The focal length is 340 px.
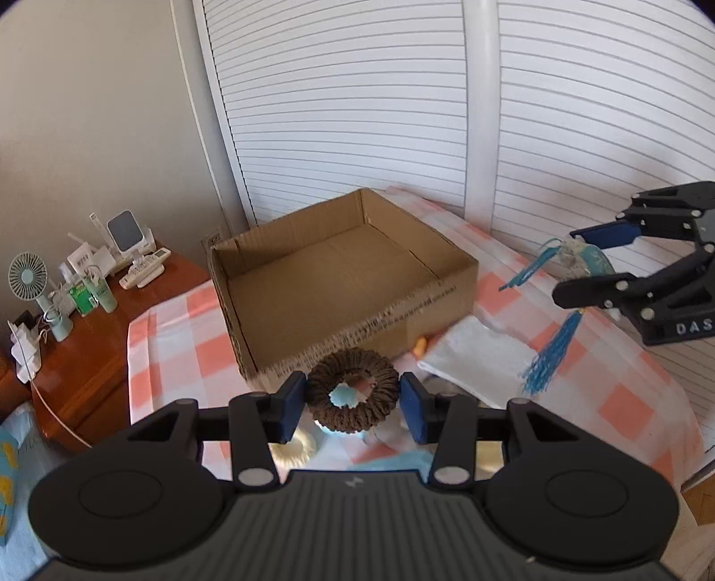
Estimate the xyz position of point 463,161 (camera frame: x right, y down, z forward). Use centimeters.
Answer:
(18.7, -23.6, 51.9)

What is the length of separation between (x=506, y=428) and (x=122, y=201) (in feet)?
3.240

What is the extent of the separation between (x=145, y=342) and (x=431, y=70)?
1.980ft

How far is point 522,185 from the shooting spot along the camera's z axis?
442mm

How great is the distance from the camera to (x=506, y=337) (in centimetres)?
33.6

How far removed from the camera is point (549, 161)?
0.390m

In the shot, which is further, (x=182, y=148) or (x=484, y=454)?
(x=182, y=148)

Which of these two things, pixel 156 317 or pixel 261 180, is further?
pixel 261 180

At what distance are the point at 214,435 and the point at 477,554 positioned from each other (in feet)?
0.258

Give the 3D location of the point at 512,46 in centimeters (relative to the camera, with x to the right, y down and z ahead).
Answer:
(21.1, -33.6, 31.3)

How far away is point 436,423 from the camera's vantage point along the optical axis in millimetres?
94

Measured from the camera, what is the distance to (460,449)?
0.068m

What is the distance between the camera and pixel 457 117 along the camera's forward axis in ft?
1.544

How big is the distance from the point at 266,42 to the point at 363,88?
287mm

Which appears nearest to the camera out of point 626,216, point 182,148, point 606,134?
point 626,216

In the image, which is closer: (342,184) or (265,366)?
(265,366)

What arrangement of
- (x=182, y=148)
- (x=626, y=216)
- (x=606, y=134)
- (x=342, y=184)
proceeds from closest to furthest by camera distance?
1. (x=626, y=216)
2. (x=606, y=134)
3. (x=342, y=184)
4. (x=182, y=148)

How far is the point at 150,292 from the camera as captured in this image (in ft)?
1.937

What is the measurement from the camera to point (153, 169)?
0.768 meters

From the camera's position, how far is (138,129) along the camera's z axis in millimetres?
678

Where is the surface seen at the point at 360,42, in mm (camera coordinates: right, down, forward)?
(10, -458, 468)

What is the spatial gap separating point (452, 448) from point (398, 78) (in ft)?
1.931

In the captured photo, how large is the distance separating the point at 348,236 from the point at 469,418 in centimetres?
44.6
